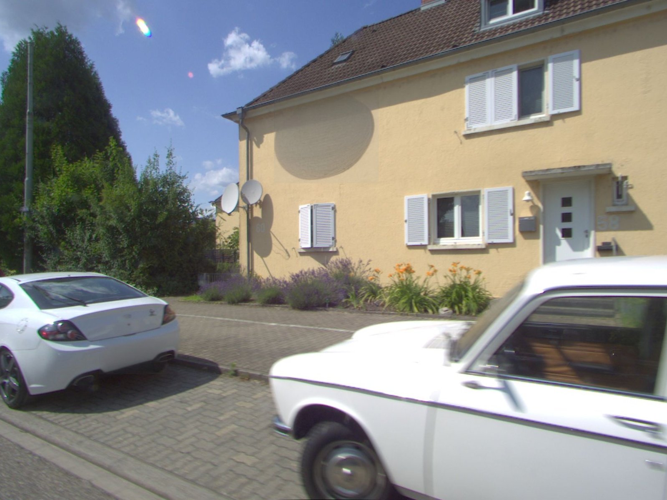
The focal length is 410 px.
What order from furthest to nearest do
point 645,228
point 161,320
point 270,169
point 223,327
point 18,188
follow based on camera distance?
point 18,188 → point 270,169 → point 645,228 → point 223,327 → point 161,320

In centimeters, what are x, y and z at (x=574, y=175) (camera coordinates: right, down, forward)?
(533, -159, 917)

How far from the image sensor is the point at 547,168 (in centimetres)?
968

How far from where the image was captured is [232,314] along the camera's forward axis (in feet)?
30.7

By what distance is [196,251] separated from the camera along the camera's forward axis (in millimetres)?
16201

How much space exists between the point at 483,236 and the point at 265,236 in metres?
7.29

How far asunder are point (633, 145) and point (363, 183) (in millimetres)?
6455

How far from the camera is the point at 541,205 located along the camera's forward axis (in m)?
9.75

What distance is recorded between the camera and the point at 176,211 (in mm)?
14704

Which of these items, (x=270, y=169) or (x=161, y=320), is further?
(x=270, y=169)

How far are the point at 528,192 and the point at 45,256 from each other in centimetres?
2002

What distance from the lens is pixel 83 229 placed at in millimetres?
16742

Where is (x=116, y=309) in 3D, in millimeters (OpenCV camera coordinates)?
(-2352, 623, 4401)

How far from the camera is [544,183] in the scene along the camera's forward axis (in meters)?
9.70

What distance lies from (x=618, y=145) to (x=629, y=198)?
1.13m

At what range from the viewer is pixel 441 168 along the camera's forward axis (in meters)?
11.0

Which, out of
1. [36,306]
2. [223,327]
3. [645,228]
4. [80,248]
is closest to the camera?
[36,306]

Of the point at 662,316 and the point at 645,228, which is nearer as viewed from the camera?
the point at 662,316

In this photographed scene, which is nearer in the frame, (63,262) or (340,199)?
(340,199)

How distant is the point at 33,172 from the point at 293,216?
43.4 feet

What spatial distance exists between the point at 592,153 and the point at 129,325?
9.73 metres

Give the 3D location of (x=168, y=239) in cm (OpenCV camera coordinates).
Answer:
(-617, -38, 1519)

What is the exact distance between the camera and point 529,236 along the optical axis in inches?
389
